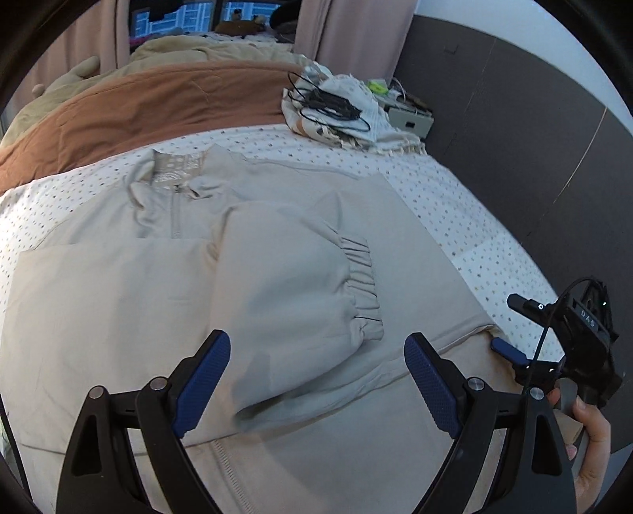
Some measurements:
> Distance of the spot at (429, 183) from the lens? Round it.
Estimated at 0.43 m.
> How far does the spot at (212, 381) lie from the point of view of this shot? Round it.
Its depth is about 0.09 m.
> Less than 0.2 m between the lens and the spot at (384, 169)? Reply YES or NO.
NO
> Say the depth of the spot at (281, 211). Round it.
Close to 0.21 m.
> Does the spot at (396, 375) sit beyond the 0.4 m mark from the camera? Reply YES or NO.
NO
